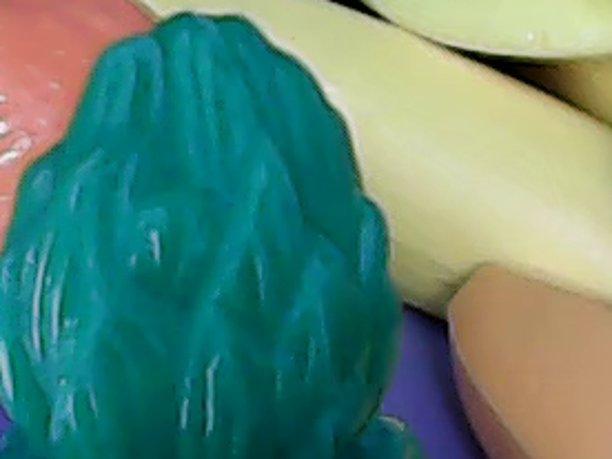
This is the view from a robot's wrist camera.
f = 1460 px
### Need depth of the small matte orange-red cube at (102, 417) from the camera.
This photo doesn't show any small matte orange-red cube.

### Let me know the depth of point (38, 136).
I'd say 6 inches.

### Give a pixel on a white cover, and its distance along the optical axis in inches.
I don't see the white cover anywhere in the frame.

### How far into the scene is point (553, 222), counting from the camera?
Roughly 7 inches.

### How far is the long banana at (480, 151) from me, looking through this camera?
The long banana at (480, 151) sits about 8 inches away.

